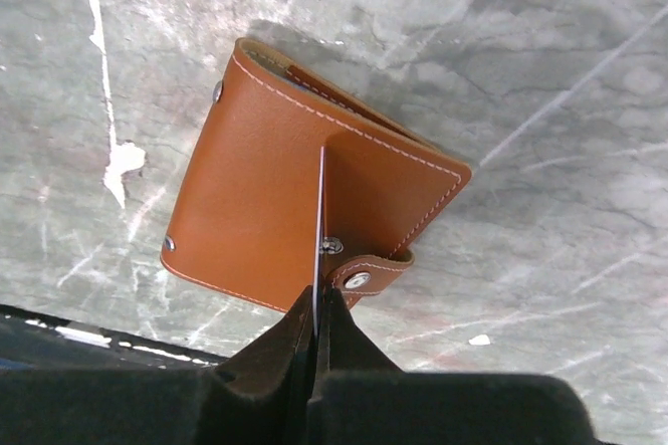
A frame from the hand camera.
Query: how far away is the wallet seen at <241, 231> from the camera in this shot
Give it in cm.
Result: 16.0 cm
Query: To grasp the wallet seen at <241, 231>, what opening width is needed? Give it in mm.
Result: 84 mm
